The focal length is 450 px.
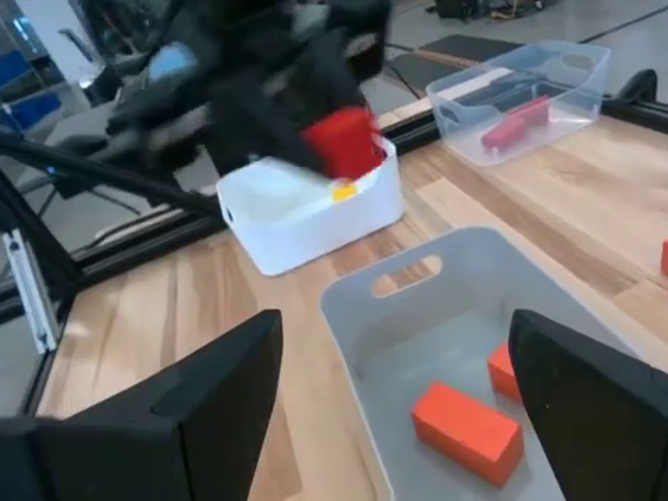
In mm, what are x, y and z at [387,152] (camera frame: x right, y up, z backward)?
(58, 105, -483)

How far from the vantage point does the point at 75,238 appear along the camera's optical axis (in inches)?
26.48

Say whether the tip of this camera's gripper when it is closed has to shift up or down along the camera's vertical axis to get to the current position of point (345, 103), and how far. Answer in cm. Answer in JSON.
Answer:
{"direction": "up", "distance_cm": 10.5}

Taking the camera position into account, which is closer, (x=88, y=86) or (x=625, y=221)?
(x=625, y=221)

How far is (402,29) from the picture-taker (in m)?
4.832

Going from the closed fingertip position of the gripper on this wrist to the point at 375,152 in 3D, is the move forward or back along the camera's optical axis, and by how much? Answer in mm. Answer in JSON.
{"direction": "forward", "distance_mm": 143}

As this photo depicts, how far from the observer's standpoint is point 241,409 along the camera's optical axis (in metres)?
0.080

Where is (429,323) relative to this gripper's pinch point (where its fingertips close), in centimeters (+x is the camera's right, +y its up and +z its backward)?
(6.1, -4.0, -25.1)

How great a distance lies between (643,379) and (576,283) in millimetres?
327

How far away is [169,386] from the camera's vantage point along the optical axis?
6.9cm

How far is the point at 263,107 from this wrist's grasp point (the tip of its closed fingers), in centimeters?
19.0

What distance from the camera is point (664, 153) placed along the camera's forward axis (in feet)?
1.499

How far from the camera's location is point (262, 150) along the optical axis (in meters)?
0.272

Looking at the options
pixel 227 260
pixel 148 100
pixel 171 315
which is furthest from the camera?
pixel 227 260

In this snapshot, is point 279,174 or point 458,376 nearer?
point 458,376

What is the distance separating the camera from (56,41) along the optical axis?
4346mm

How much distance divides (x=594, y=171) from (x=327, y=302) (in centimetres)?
34.5

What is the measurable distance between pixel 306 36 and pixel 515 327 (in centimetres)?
24.2

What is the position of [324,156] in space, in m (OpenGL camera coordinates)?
(-0.004, 0.051, -0.248)

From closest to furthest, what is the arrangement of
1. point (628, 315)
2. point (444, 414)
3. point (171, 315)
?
point (444, 414) < point (628, 315) < point (171, 315)

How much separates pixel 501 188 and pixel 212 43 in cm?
35.3

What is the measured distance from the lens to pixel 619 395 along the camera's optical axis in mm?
65

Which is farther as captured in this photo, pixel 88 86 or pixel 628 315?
pixel 88 86

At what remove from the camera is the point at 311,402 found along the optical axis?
34.7 cm

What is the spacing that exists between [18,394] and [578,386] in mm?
547

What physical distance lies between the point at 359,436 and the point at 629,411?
0.888ft

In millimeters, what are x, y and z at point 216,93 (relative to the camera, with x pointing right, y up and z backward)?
(-67, 90, -263)
